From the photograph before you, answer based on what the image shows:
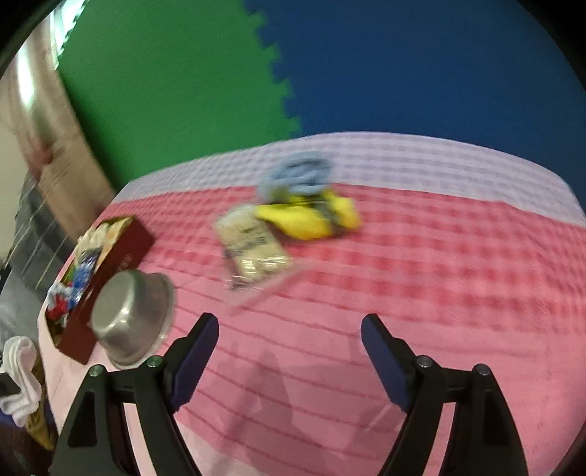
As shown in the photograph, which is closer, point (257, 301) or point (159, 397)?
point (159, 397)

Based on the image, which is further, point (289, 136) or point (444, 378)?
point (289, 136)

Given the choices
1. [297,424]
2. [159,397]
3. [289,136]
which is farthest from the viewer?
[289,136]

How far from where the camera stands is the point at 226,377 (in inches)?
5.94

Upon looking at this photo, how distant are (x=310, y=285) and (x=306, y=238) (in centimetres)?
4.6

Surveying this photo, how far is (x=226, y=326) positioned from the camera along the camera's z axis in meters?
0.183

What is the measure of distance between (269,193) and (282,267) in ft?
0.228

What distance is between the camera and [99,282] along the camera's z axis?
0.700ft

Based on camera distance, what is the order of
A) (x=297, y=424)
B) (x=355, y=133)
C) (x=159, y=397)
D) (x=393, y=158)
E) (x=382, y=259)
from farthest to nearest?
1. (x=355, y=133)
2. (x=393, y=158)
3. (x=382, y=259)
4. (x=297, y=424)
5. (x=159, y=397)

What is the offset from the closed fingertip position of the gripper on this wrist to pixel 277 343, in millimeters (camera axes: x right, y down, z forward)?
(-11, 32, 33)

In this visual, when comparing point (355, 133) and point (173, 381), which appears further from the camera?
point (355, 133)

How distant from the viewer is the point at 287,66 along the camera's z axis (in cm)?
29.5

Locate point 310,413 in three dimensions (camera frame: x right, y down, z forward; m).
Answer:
(0.013, 0.106, 0.121)

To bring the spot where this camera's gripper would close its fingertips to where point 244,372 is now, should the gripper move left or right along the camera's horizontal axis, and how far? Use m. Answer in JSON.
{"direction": "left", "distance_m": 0.036}

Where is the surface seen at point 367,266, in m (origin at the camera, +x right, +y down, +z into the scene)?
(0.065, 0.012, 0.184)

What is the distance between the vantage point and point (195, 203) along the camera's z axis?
344 millimetres

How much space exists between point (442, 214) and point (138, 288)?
31.8cm

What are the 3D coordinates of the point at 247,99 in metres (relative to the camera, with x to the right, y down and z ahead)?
(-0.086, -0.302, 0.367)

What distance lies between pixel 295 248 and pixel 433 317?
139mm

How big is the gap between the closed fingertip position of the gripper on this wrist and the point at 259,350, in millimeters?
56

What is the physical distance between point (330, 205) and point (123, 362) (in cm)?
27.1

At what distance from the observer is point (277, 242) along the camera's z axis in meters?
0.230

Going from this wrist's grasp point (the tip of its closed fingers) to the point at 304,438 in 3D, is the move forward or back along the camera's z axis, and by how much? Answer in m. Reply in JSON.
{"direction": "back", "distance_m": 0.020}

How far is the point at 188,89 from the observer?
1.203ft

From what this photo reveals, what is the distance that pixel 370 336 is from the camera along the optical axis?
0.329 ft

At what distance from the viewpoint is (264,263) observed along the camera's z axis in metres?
0.206

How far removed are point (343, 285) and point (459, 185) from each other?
207 mm
